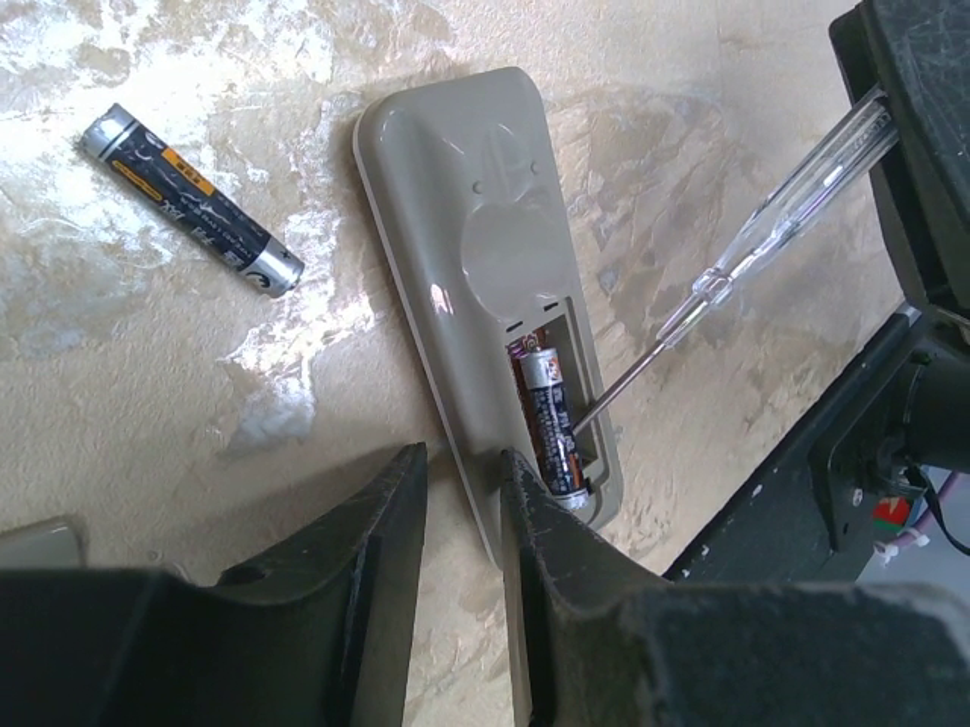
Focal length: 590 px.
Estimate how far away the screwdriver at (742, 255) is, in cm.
14.4
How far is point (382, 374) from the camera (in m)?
0.145
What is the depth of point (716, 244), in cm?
22.4
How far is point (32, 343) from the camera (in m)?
0.102
